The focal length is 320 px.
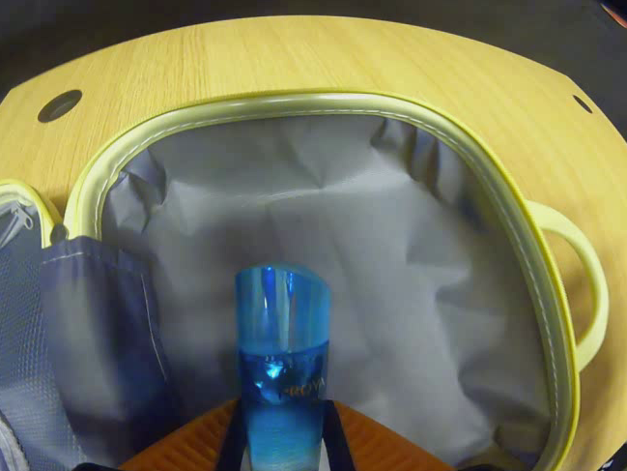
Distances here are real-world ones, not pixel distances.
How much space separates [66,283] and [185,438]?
0.285 feet

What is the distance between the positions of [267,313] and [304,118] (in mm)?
126

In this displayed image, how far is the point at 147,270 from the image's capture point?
0.156m

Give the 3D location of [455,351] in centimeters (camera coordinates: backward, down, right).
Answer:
(-17.5, 8.3, 9.6)

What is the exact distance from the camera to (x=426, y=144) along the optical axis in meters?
0.184

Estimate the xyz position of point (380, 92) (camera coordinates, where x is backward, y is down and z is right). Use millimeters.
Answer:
(-167, -99, 41)

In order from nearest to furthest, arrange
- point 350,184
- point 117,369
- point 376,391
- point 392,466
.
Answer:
point 392,466
point 117,369
point 376,391
point 350,184

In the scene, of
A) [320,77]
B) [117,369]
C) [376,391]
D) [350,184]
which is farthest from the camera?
[320,77]

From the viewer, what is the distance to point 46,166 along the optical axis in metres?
0.195

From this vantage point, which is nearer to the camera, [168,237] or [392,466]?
[392,466]

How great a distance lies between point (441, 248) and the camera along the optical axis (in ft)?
0.633

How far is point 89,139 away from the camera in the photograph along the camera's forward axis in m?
0.211

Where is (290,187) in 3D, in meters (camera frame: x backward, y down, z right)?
(-0.205, -0.037, -0.015)

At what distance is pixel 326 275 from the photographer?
0.190m

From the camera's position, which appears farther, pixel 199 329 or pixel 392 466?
pixel 199 329

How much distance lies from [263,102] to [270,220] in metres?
0.085

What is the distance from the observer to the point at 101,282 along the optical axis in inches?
4.27

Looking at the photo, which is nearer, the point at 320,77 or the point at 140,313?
the point at 140,313

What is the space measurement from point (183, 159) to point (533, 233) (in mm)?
199

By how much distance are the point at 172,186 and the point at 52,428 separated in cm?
18.6

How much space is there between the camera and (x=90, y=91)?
23.1 cm

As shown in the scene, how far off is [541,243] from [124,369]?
206mm

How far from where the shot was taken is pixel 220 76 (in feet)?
0.828
